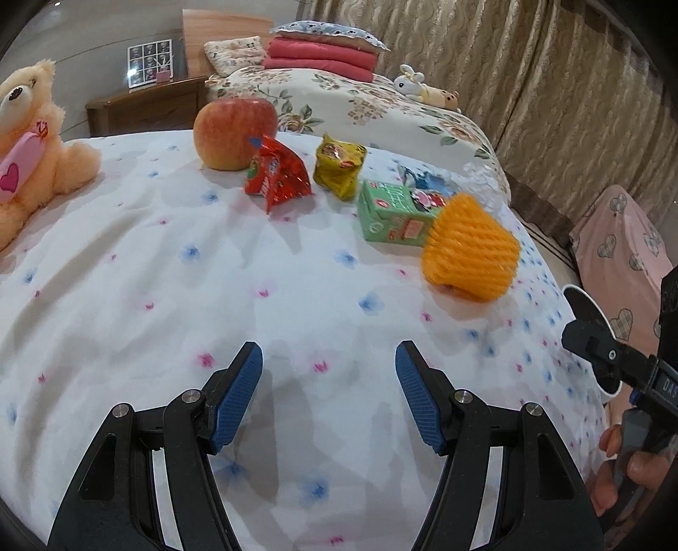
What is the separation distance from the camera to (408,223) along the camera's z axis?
202 mm

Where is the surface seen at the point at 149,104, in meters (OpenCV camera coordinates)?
(-0.753, -0.738, 0.732)

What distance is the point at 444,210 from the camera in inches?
6.78

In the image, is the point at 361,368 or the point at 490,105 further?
the point at 490,105

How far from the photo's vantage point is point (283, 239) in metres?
0.190

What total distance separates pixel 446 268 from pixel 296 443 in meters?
0.140

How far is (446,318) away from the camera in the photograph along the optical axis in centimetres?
16.8

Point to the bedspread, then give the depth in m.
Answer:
(127,296), 0.130 m

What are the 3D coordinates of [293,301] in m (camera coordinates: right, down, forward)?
(-0.020, 0.013, 0.155)

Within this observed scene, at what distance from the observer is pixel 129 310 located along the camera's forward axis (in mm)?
125

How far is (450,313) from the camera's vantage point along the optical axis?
6.78 inches

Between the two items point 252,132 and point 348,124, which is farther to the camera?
point 348,124

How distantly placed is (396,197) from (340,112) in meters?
0.848

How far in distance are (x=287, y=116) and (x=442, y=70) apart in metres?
1.370

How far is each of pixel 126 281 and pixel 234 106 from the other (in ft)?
0.595

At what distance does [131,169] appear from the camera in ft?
0.757

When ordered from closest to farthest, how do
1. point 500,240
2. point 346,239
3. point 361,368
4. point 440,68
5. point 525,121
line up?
point 361,368, point 500,240, point 346,239, point 525,121, point 440,68

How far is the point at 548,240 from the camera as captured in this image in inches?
61.38
